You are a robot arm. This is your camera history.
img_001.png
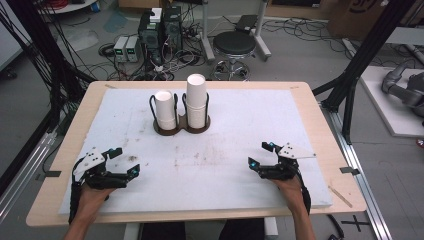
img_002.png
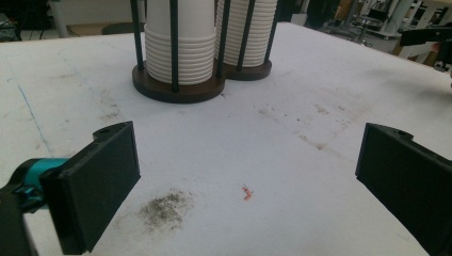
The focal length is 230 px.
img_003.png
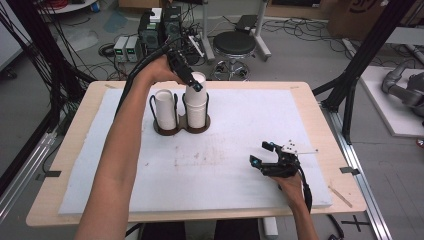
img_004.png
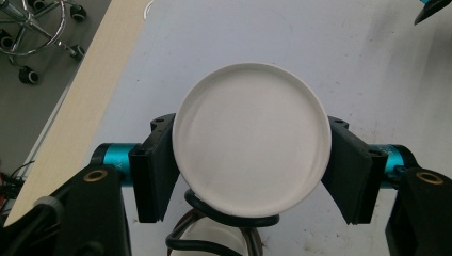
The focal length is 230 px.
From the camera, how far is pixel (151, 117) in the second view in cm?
~21.4 centimetres
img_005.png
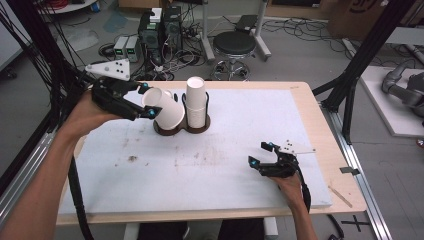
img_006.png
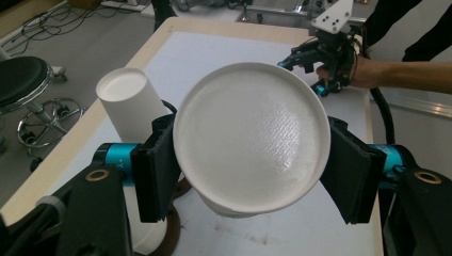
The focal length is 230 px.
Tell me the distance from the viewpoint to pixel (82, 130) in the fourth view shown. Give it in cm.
~32.1 centimetres
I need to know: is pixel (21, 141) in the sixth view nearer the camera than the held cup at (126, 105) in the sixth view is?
no
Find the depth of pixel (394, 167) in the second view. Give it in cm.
~7.9 centimetres
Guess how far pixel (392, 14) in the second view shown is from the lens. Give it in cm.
~355.6 centimetres
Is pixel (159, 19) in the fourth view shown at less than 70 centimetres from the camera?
yes
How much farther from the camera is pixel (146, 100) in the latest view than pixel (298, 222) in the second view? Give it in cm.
9.8 centimetres
